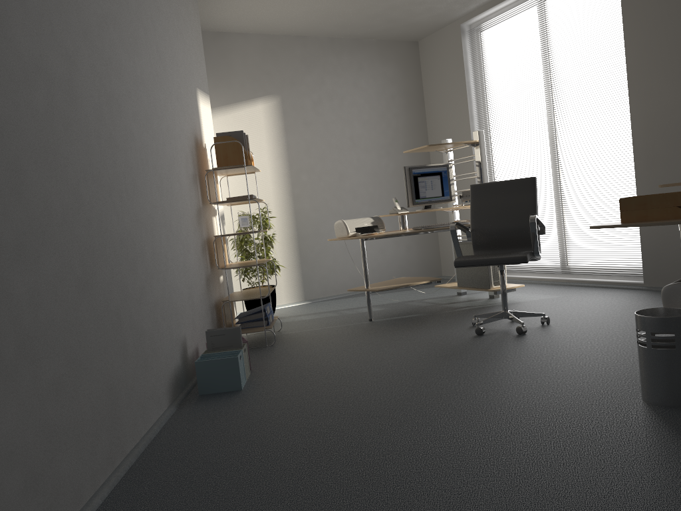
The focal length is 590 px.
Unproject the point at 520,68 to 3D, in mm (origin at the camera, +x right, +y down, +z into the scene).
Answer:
(1849, -1917, 6062)

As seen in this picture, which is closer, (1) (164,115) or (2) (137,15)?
(2) (137,15)

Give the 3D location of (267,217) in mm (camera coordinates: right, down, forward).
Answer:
(-803, -410, 6441)

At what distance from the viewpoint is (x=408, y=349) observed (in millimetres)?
3865

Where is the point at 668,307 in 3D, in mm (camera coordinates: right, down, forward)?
(1503, 237, 2707)

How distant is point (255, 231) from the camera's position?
446 cm

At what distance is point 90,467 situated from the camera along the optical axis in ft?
6.87

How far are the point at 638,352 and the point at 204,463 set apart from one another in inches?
72.5

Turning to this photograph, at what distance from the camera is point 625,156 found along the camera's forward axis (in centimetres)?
529

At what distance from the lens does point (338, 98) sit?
6.85m

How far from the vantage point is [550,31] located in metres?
5.68

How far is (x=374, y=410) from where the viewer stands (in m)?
2.73

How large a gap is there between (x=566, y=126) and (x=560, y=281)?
4.97 feet

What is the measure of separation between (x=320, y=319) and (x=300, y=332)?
0.54m

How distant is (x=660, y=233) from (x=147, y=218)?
13.4ft

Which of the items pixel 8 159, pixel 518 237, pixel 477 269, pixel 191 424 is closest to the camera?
pixel 8 159

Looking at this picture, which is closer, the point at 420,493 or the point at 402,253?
the point at 420,493

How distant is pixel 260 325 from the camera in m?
4.61

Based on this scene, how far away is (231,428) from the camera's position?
107 inches

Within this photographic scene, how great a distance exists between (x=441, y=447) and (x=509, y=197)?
2541 mm

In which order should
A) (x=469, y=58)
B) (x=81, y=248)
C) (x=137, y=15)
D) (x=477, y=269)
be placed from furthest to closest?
(x=469, y=58) > (x=477, y=269) > (x=137, y=15) > (x=81, y=248)

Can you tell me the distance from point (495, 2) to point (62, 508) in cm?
605

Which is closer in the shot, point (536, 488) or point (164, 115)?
point (536, 488)
